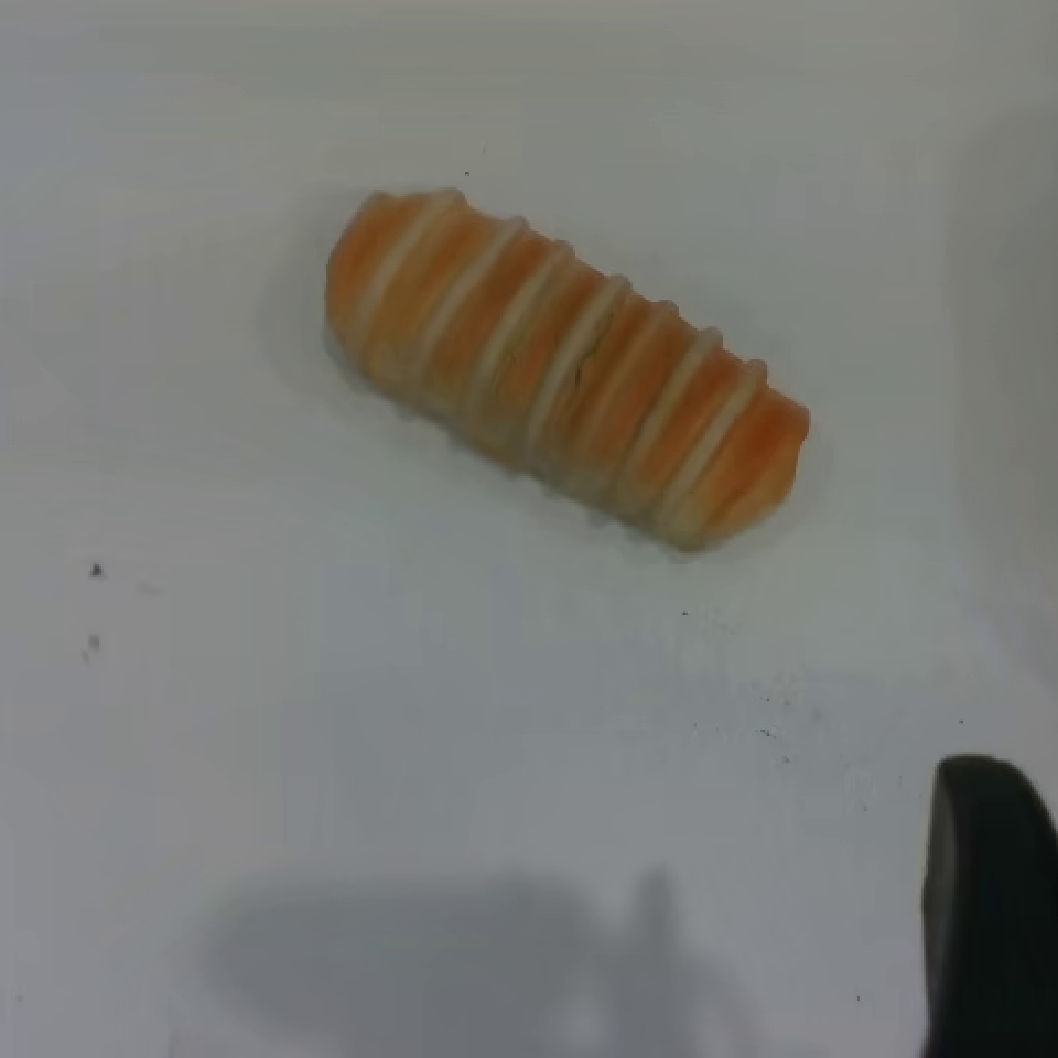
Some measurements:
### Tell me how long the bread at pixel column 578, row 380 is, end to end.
Roughly 132 millimeters

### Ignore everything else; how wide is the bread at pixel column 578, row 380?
Roughly 57 millimeters

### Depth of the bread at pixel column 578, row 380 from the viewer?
Roughly 341 millimeters

